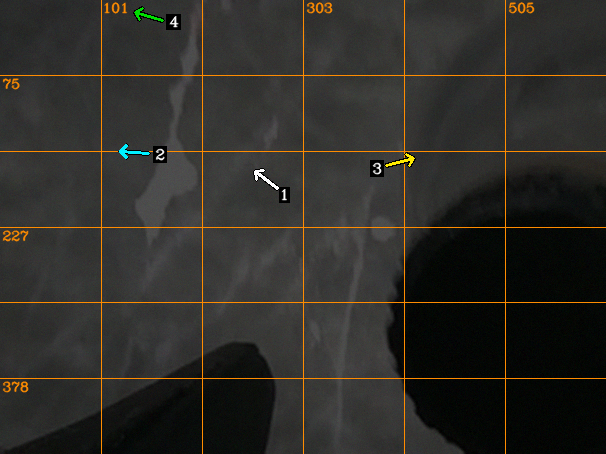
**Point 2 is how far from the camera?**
About 386 mm

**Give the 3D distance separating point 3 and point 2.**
About 110 mm

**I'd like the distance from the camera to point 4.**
About 375 mm

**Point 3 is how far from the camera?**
About 348 mm

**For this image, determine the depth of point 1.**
About 369 mm

